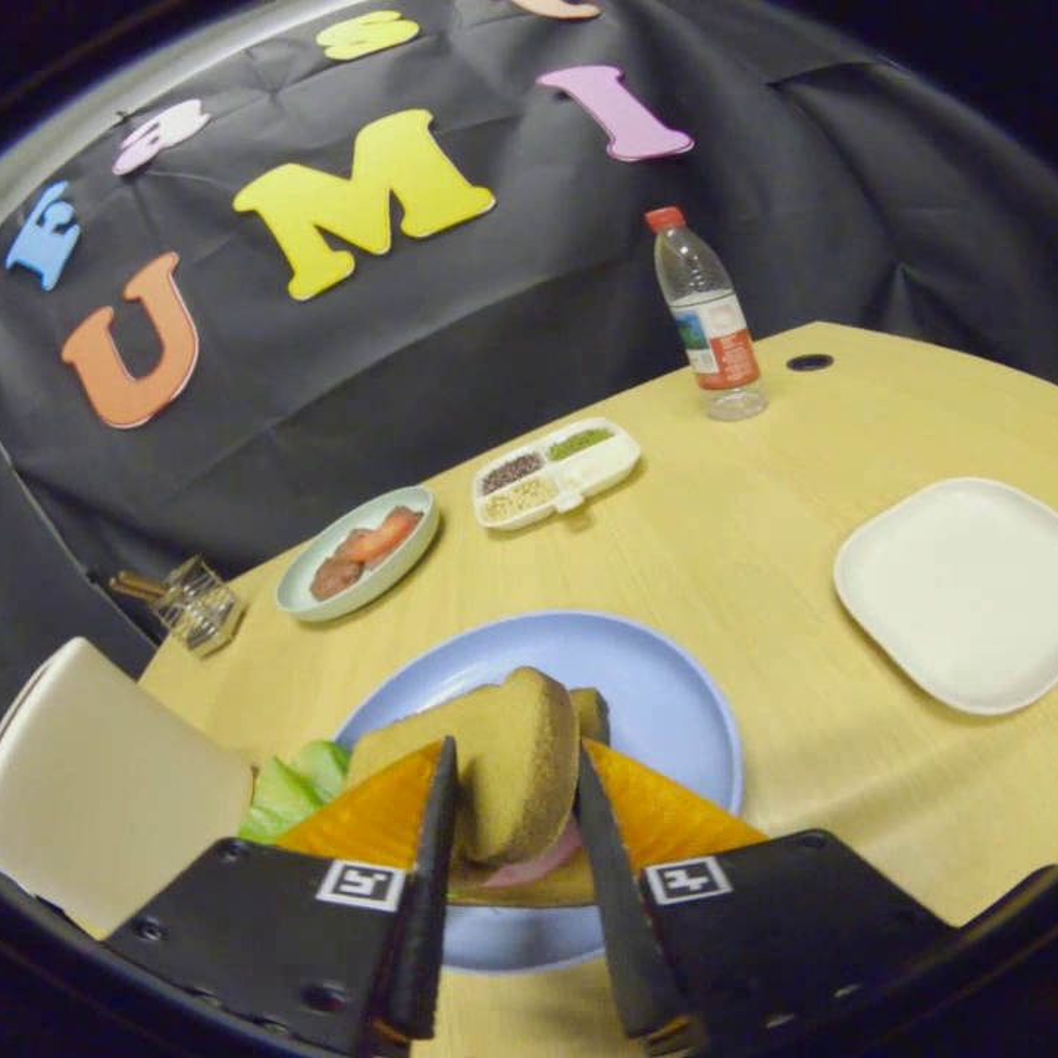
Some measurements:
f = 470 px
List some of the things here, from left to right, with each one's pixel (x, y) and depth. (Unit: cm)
- sausage: [335, 575], 46.0 cm
- white divided container: [557, 485], 42.4 cm
- blue plate: [667, 714], 18.2 cm
- plastic water bottle: [706, 309], 33.4 cm

